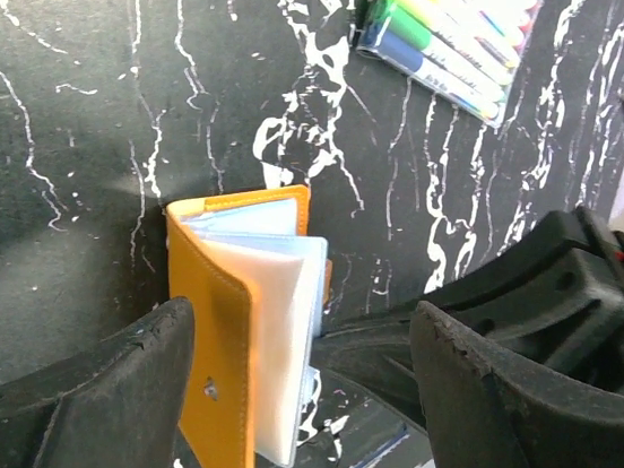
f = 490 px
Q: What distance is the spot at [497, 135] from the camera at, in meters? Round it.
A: roughly 0.37 m
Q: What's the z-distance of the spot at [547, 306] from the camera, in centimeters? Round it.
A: roughly 16 cm
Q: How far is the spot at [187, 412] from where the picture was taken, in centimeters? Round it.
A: roughly 20 cm
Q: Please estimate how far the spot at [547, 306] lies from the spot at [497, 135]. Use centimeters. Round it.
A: roughly 24 cm
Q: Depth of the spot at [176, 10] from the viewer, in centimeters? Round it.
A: roughly 18 cm
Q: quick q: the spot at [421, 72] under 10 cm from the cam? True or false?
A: false
